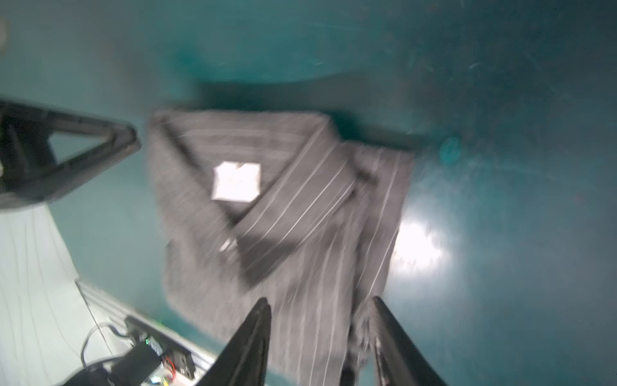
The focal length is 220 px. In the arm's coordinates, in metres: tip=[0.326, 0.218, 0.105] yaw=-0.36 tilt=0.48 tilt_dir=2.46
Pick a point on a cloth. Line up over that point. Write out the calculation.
Cloth: at (300, 247)
Where the gripper would land: (350, 240)
Offset right in the image ≈ -0.035 m
Offset up in the image ≈ -0.012 m
Image right, in the arm's axes = (cos(yaw), sin(yaw)) = (cos(-0.36), sin(-0.36)) = (0.936, -0.352)
Image up, in the arm's axes = (-sin(yaw), cos(yaw)) = (0.352, 0.936)
Move = offset right × image right + offset up × image up = -0.035 × (0.936, -0.352) + (-0.012) × (0.352, 0.936) = (-0.037, 0.001) m
Target = tip + move = (0.326, 0.218) + (-0.037, 0.001) = (0.289, 0.219) m
Length of the move = √((-0.037)² + 0.001²) = 0.037 m
Lined up to begin with (within 0.02 m)? 0.037 ≥ 0.02, so no
